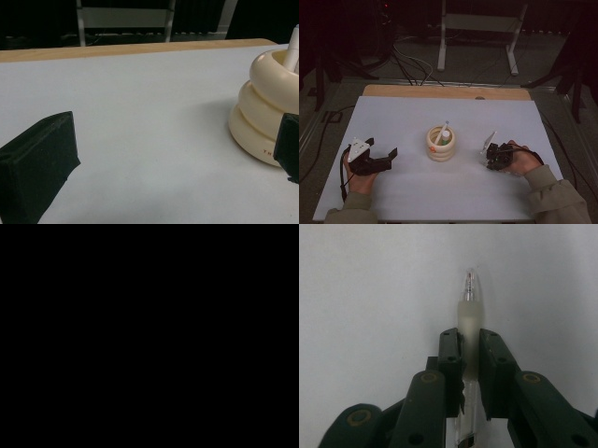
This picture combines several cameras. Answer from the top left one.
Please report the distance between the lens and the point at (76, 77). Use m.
~0.311 metres
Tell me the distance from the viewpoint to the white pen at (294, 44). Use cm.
~20.6 centimetres
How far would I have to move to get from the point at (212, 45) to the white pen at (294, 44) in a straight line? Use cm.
~36.1 centimetres
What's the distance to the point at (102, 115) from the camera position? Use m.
~0.252 metres
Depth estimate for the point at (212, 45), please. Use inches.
~21.6 inches
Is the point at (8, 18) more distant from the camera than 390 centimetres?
no
